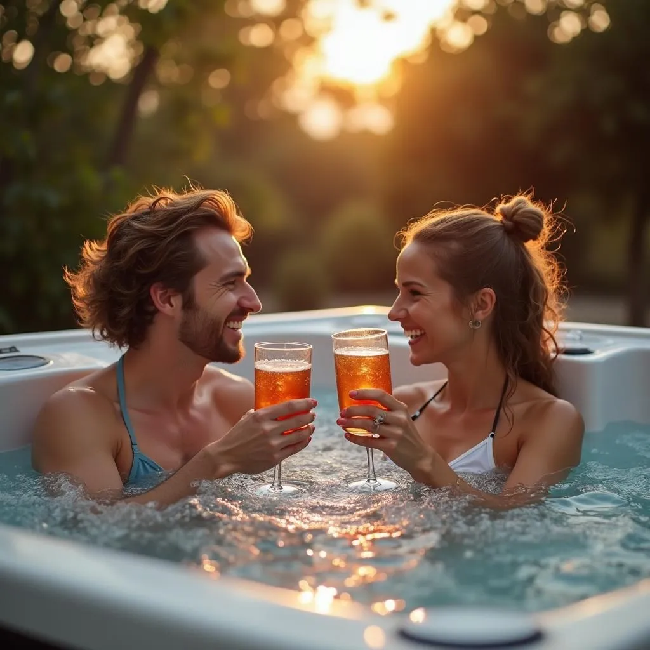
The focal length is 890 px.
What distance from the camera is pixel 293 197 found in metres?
20.4

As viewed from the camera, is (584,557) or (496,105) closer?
(584,557)

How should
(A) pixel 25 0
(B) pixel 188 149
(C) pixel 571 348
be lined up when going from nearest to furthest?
(C) pixel 571 348 < (A) pixel 25 0 < (B) pixel 188 149

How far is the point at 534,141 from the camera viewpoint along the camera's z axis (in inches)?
418

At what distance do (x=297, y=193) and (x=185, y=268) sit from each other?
58.7 ft

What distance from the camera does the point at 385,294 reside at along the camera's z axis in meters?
16.0

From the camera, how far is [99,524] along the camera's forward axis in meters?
2.13

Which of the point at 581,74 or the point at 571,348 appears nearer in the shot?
the point at 571,348

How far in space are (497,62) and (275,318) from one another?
7.77m

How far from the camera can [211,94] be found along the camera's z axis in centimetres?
1074

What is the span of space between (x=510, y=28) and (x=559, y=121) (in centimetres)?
151

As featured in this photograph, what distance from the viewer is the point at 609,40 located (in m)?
9.98

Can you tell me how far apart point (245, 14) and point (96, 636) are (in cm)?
1449

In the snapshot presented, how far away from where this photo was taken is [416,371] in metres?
3.89

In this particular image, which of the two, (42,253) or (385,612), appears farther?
(42,253)

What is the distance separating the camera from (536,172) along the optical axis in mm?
11133

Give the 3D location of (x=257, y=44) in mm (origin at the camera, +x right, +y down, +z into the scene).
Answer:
(-1174, -4868, 15430)

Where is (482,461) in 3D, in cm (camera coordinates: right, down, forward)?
(49, 42, 276)

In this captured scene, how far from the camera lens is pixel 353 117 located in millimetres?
22031

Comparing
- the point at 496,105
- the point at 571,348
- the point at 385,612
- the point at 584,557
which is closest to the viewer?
the point at 385,612

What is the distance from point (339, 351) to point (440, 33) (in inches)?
387

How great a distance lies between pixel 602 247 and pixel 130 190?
1110 centimetres

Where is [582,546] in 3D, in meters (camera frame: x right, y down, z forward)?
(0.59, 0.51, 2.05)
